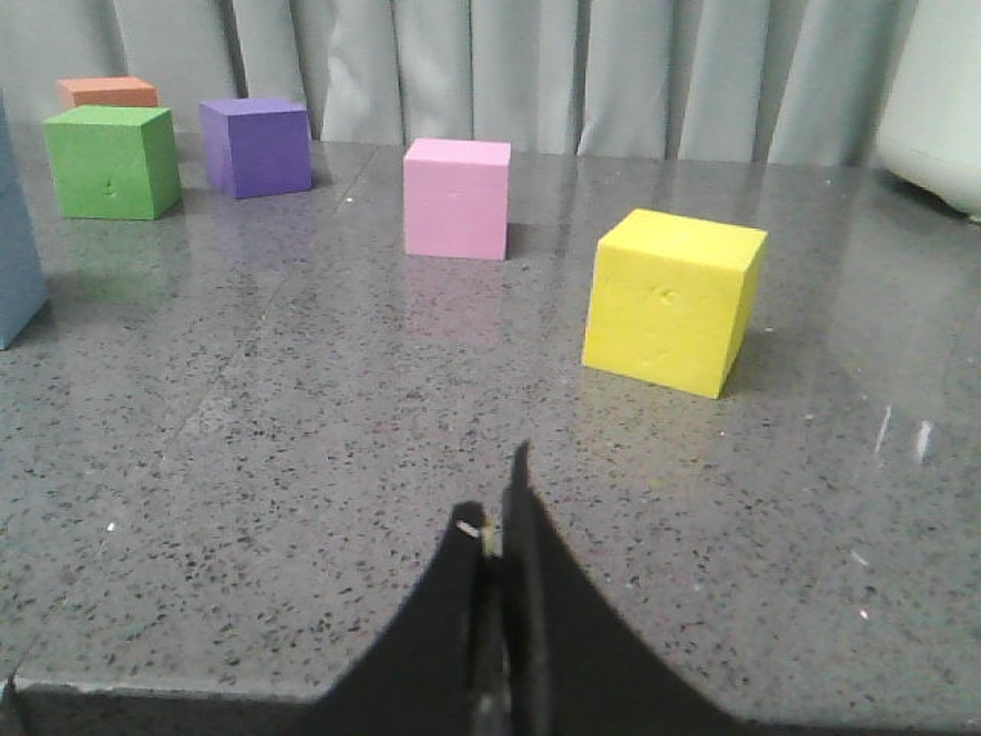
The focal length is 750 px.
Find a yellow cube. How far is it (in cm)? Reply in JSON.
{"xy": [676, 276], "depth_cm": 31.1}
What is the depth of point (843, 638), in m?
0.209
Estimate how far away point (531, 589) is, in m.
0.086
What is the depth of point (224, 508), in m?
0.246
